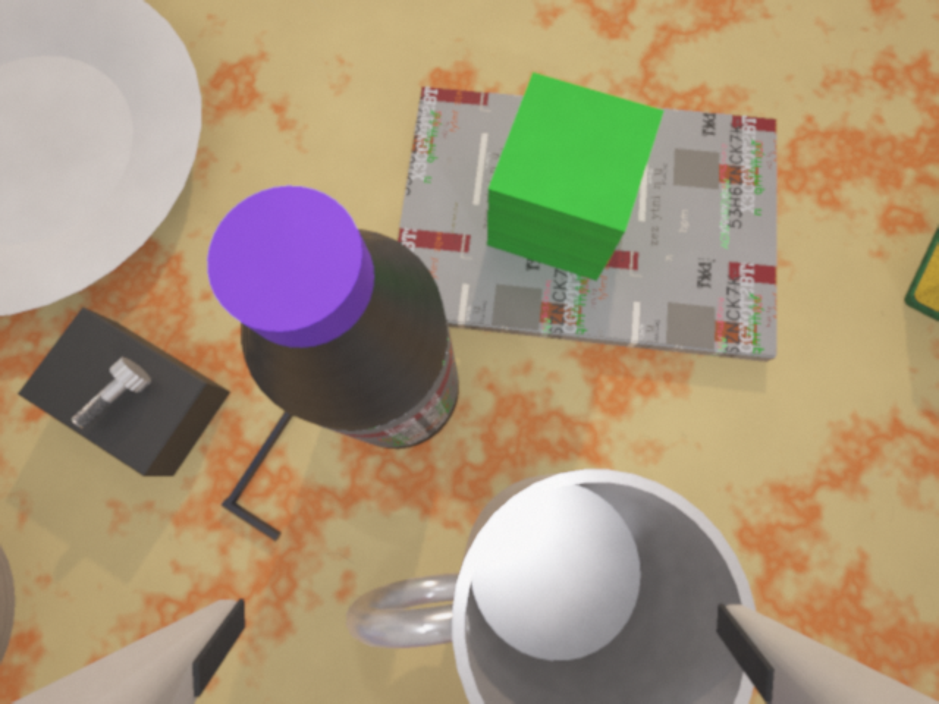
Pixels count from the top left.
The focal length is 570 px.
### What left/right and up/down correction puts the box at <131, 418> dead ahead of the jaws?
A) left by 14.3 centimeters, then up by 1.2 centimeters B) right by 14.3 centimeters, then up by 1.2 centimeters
A)

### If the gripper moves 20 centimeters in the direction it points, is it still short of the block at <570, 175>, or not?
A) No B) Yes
A)

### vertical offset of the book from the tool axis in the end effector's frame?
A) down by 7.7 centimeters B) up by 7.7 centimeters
B)

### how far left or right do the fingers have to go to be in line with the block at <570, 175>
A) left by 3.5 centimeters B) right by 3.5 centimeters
B)

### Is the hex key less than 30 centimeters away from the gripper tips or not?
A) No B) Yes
B)

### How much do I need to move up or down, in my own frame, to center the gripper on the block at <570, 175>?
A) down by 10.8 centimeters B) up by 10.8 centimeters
B)

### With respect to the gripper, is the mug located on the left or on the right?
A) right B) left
A)

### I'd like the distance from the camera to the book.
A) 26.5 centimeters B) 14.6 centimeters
A)

